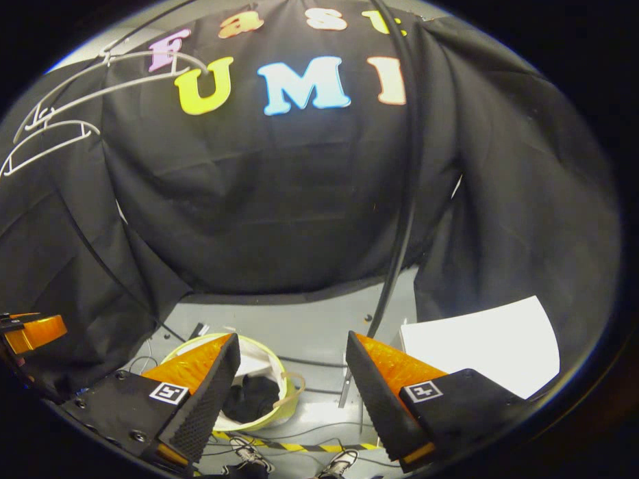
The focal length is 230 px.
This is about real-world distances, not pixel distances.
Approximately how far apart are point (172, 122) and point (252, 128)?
391mm

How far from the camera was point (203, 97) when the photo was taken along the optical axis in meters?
0.636

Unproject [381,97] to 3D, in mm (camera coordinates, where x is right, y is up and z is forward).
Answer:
(264, 632, 667)

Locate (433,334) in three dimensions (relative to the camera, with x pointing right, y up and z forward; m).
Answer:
(0.261, -0.233, 0.394)

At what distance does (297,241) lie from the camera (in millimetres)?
1025

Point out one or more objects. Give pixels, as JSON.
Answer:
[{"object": "hamper", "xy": [283, 405]}, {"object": "clothes", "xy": [253, 396]}, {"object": "white cabinet", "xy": [483, 343]}, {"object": "hangers", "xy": [58, 128]}]

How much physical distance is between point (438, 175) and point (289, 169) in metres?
0.660

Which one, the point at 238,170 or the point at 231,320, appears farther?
the point at 231,320

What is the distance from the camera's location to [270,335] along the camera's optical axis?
96.8 centimetres

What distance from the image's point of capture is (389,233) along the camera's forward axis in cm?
107.5

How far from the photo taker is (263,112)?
70.7cm

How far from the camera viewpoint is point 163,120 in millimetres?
653

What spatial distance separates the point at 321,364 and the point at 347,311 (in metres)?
0.369

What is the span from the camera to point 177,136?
708 mm

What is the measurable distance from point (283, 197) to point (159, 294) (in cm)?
96.0

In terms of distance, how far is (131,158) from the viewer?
2.335 feet
